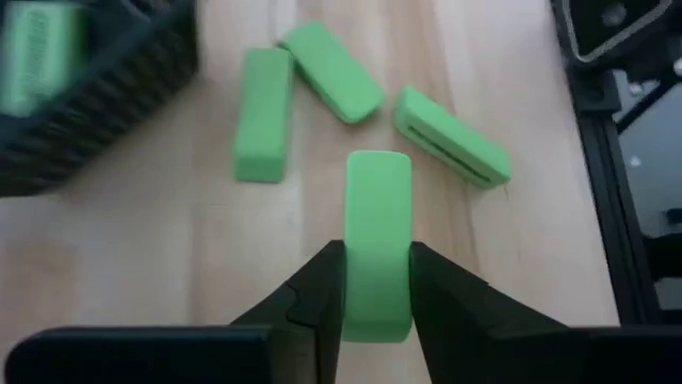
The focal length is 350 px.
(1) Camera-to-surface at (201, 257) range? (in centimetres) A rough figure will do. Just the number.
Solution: 14
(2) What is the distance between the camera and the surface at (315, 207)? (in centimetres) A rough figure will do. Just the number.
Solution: 15
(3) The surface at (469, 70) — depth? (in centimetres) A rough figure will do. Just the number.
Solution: 17
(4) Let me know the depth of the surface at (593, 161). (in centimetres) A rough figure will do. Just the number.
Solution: 17
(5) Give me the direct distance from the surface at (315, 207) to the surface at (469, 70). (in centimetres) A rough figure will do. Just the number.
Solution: 10
